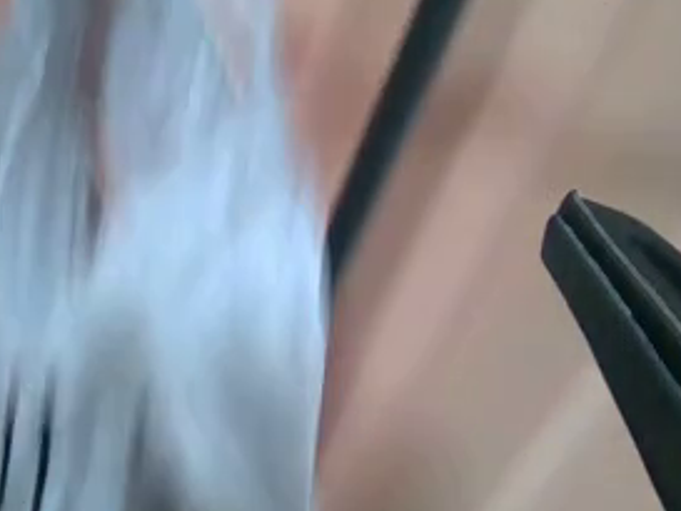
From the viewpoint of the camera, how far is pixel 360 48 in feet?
1.957

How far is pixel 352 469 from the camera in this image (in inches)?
37.42

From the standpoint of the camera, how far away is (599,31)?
0.612m

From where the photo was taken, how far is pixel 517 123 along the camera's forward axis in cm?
65.9

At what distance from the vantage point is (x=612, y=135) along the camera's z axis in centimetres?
67.8

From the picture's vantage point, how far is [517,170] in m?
0.690

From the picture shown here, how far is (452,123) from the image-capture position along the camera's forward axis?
0.651 meters

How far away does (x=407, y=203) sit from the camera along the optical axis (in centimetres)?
70.2

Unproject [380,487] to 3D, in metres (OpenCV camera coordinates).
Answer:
(0.043, 0.273, 0.983)

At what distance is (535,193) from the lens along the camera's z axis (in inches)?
27.86

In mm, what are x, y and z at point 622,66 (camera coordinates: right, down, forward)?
(201, -139, 635)

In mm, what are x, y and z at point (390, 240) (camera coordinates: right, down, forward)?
(40, -14, 729)
